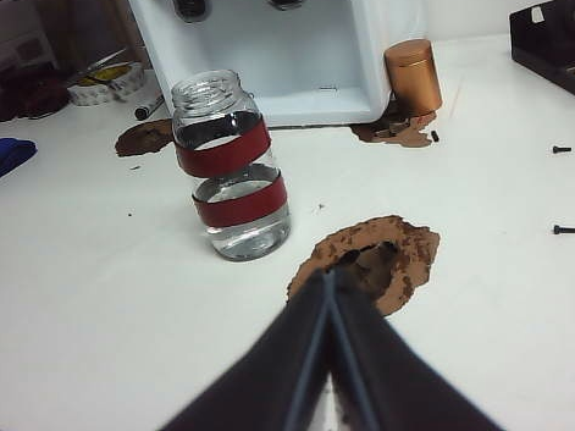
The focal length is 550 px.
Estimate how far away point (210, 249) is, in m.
0.421
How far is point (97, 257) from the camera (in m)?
0.447
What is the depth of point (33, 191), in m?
0.592
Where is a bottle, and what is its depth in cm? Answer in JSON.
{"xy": [220, 132], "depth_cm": 36.0}
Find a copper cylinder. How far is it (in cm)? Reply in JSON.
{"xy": [407, 59], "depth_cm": 53.0}
